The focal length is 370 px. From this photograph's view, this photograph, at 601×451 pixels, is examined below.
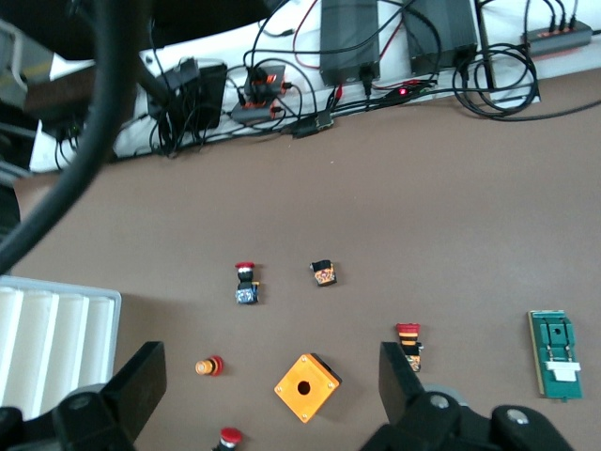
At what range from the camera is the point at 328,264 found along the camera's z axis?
2.159 ft

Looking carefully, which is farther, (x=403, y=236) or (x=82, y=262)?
(x=82, y=262)

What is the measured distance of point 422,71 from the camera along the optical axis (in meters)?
0.708

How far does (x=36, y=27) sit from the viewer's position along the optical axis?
706 mm

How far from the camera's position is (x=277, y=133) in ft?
2.615

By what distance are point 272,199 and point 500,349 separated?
490 mm

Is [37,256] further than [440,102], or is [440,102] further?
[37,256]

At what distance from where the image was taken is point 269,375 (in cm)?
66.7

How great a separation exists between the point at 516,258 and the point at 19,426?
653 millimetres

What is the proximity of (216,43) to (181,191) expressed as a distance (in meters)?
0.401

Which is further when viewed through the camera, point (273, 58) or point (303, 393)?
point (273, 58)

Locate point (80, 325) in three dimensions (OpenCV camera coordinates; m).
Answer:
(-0.445, 0.191, 0.721)

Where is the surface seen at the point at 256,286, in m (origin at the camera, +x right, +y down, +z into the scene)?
(-0.090, 0.110, 0.710)

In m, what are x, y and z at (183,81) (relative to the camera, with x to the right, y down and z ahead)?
(-0.281, -0.350, 0.852)

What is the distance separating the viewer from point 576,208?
58.6 centimetres

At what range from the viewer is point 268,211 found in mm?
755

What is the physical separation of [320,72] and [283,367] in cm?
58.7

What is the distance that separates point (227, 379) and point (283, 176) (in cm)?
41.6

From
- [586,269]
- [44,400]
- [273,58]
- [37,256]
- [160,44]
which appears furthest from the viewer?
[37,256]

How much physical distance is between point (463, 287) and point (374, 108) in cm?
38.8

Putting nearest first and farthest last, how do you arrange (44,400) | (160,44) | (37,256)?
(44,400) < (160,44) < (37,256)

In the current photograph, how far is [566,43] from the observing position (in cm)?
63.6

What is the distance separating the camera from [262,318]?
70.0 cm
